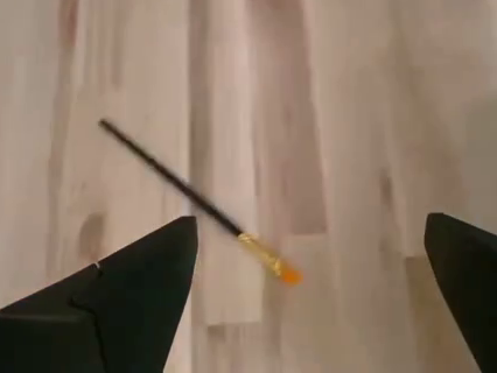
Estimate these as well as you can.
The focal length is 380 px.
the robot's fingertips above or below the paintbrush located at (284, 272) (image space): above
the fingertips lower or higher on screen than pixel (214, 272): higher
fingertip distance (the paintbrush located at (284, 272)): 133 millimetres
